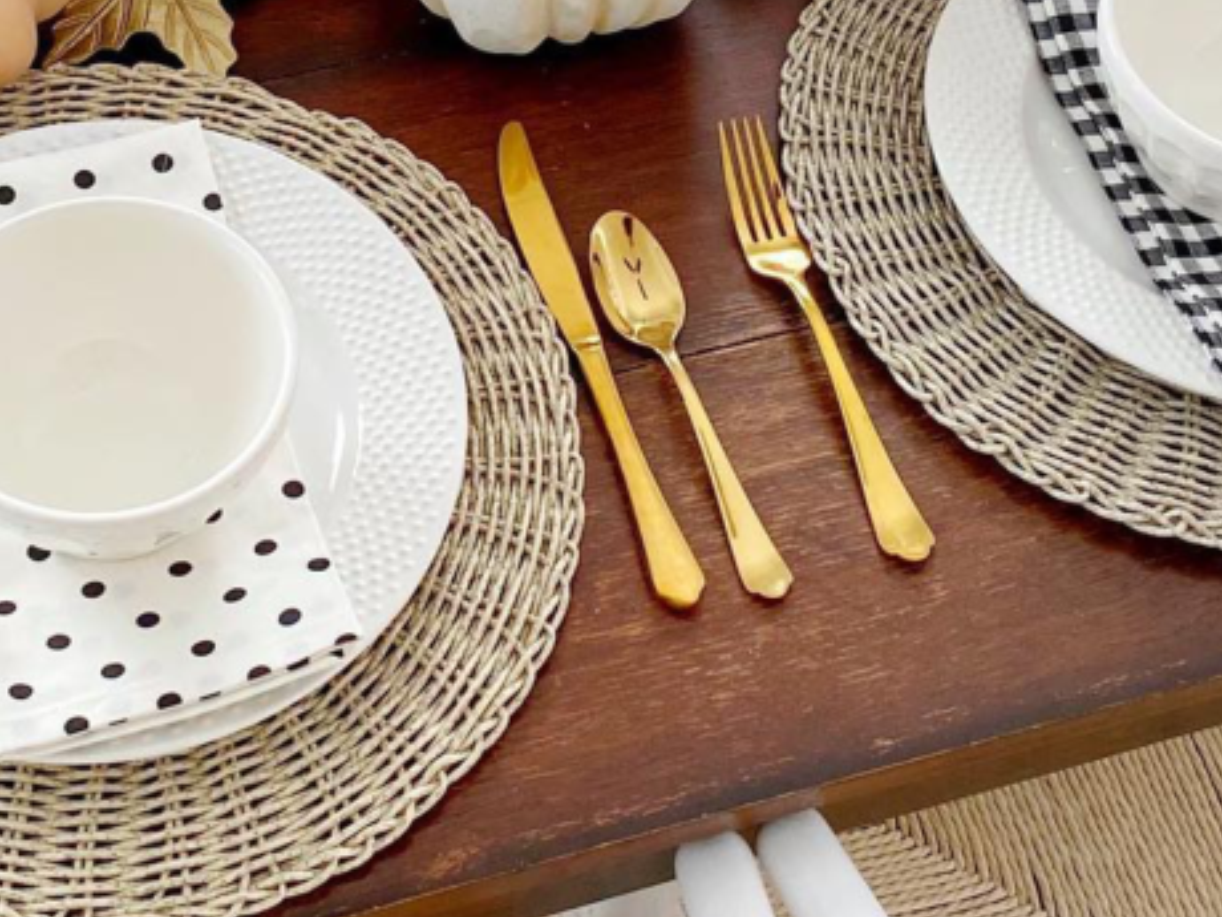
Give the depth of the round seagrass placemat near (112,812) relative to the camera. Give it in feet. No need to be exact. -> 5 feet.
